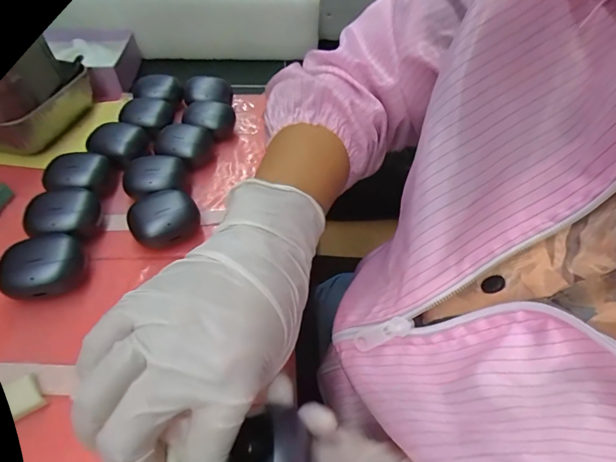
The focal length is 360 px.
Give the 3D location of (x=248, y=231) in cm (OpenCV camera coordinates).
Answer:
(-3.2, 0.0, 19.5)

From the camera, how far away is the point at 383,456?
0.542ft

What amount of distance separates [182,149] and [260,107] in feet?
0.451

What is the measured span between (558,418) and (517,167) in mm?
112

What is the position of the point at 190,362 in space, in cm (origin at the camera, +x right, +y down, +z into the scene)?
(-4.7, 5.2, 14.4)

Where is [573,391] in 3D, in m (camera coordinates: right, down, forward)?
(0.095, 0.058, 0.131)

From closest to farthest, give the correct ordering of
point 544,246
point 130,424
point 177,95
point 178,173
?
point 130,424
point 544,246
point 178,173
point 177,95

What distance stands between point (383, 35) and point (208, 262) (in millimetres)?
207

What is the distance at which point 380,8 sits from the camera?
27.9cm

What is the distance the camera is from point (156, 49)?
1.750 ft

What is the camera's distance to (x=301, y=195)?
21.1 cm

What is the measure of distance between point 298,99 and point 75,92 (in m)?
0.297

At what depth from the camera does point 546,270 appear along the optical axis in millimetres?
165

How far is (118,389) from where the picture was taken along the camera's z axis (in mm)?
138

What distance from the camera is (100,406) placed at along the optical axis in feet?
0.445

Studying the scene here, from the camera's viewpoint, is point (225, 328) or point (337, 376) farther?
point (337, 376)

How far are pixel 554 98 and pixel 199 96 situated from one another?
363mm

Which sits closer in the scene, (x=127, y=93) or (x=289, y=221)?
(x=289, y=221)

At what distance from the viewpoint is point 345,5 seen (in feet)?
3.325

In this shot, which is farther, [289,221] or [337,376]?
[337,376]

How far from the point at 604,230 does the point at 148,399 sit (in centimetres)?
19.4

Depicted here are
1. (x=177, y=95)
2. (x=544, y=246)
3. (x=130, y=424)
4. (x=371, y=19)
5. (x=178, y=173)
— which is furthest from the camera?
(x=177, y=95)

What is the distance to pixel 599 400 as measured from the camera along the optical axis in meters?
0.125
